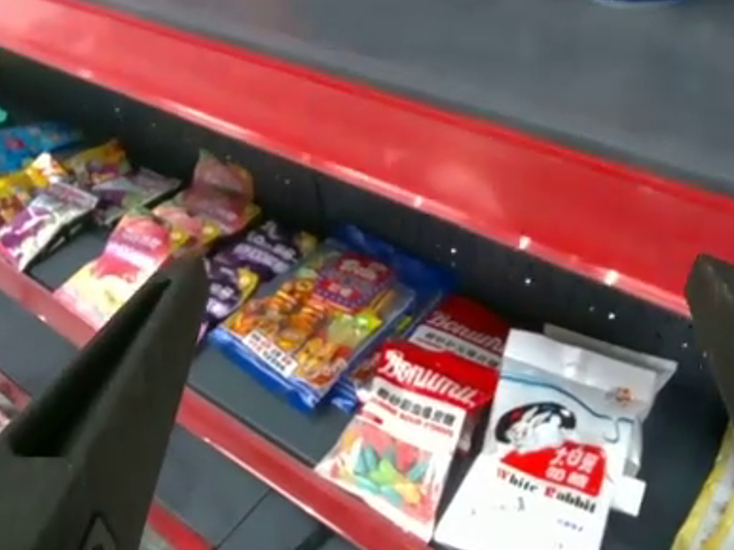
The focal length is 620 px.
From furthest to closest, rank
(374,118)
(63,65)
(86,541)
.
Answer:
(63,65), (374,118), (86,541)

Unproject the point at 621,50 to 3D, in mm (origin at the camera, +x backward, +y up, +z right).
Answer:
(-287, 104, 119)

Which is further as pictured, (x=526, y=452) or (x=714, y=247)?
(x=526, y=452)

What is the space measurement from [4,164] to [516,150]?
101.7 cm

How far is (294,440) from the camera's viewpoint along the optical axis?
626mm

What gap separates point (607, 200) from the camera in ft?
0.714

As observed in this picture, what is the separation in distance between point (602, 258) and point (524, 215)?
34 millimetres

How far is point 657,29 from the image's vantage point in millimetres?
304

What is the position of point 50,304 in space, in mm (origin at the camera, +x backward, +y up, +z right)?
(-814, -39, -401)

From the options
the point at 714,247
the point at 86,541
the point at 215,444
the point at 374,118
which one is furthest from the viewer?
the point at 215,444

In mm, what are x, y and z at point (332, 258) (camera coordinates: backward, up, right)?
(-772, 18, -39)

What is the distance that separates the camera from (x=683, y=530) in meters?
0.526

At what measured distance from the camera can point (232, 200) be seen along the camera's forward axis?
3.052ft

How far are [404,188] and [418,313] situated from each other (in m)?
0.466

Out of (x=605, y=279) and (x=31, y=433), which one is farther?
(x=605, y=279)

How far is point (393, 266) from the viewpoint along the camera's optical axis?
76.3cm

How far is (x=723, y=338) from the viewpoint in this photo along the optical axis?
0.365ft

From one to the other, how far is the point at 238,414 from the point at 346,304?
0.556ft

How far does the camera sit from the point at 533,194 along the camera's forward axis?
233 millimetres

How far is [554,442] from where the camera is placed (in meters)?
0.555

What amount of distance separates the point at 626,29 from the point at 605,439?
0.374 metres

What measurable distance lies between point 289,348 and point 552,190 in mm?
487

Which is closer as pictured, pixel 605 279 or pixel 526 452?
pixel 605 279
